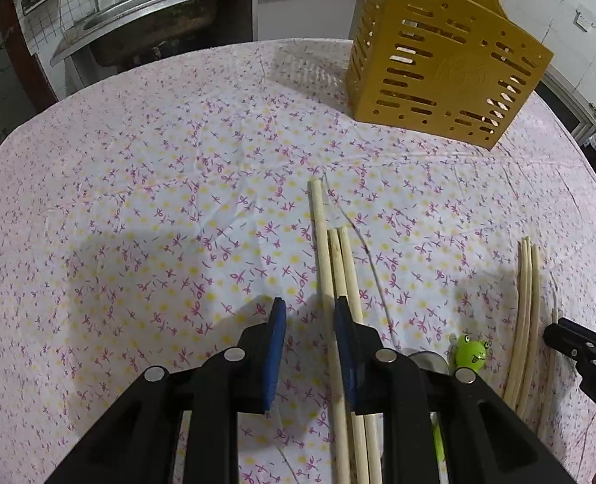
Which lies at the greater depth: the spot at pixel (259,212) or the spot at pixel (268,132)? spot at pixel (268,132)
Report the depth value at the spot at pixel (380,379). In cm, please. 6.8
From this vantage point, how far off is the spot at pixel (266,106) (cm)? 19.8
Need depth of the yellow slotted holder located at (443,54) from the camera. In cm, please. 13.1
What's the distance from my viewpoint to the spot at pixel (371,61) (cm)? 15.0
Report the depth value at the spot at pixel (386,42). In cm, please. 13.3
